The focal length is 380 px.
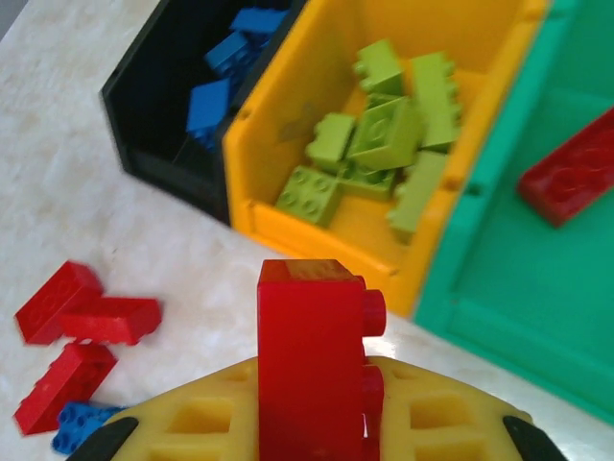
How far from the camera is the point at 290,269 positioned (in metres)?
0.078

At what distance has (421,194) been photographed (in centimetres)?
20.5

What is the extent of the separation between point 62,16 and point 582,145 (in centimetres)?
56.5

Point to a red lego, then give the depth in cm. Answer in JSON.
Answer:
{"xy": [309, 356], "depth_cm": 6.6}

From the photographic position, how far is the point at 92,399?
276 millimetres

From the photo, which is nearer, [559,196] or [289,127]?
[559,196]

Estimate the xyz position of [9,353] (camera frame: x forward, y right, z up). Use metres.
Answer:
(0.318, -0.254, -0.102)

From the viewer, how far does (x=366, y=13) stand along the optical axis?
23.8cm

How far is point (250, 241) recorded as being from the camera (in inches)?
10.71

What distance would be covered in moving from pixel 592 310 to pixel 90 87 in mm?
470

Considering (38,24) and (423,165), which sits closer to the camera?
(423,165)

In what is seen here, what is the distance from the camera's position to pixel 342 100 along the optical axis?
0.855 ft

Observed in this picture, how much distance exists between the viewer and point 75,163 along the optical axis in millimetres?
366

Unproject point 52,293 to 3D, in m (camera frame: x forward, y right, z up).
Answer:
(0.293, -0.200, -0.046)

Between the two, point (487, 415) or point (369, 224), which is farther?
point (369, 224)

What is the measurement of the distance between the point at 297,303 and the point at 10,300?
0.385 meters

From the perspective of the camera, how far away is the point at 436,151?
0.214 meters

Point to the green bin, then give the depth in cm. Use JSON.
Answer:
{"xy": [517, 279], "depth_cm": 20.4}

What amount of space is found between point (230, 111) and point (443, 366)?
183 millimetres
